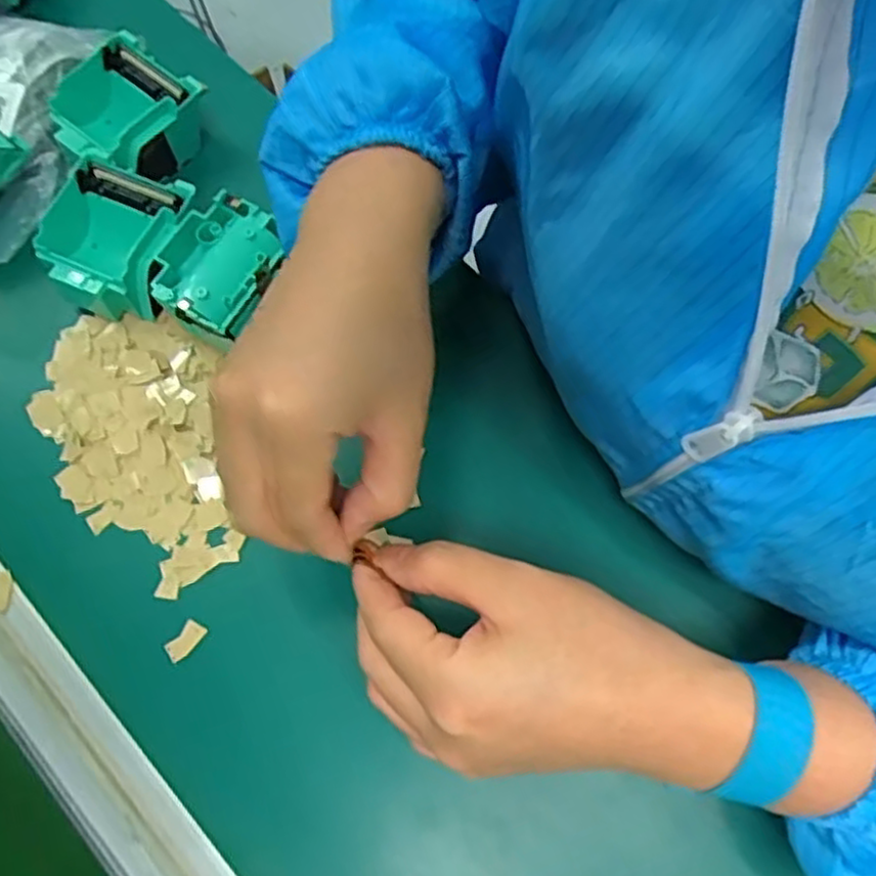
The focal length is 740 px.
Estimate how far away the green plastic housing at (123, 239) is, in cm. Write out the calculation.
Edges: (126, 171), (85, 309)
True size ≈ 8.1 cm
Size in pixels = √((126 - 85)² + (309 - 171)²) = 144 px
Distance from the camera = focal length · true size / size in pixels = 740 · 8.1 / 144 = 41.6 cm
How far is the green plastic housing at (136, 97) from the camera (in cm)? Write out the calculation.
Edges: (68, 73), (190, 160)
True size ≈ 8.9 cm
Size in pixels = √((190 - 68)² + (160 - 73)²) = 150 px
Distance from the camera = focal length · true size / size in pixels = 740 · 8.9 / 150 = 43.9 cm
